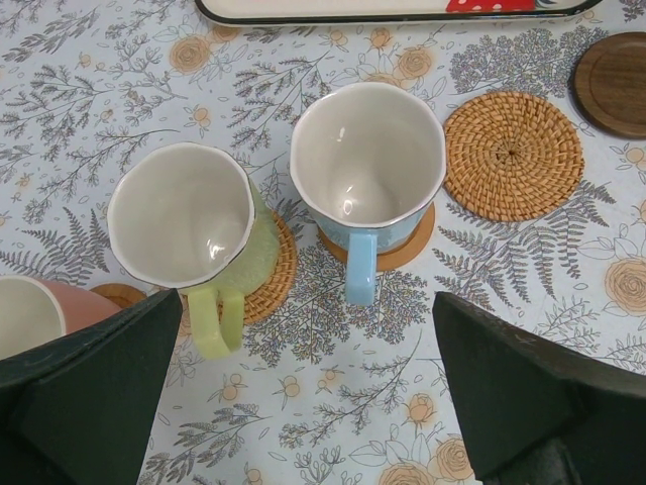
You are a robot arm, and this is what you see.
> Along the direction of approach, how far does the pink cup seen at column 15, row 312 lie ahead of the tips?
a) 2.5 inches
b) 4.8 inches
a) 2.5 inches
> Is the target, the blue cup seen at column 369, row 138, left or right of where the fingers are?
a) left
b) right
b) right
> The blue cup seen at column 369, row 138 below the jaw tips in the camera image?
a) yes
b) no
b) no
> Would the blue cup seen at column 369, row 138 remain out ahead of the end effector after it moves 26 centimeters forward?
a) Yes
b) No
b) No
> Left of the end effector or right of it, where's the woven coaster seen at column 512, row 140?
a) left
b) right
b) right
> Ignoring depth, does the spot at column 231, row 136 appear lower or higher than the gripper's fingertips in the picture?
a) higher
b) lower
a) higher
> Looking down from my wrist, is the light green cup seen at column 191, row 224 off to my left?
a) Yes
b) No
a) Yes
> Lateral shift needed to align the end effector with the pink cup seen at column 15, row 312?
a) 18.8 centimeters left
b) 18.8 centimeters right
a) 18.8 centimeters left
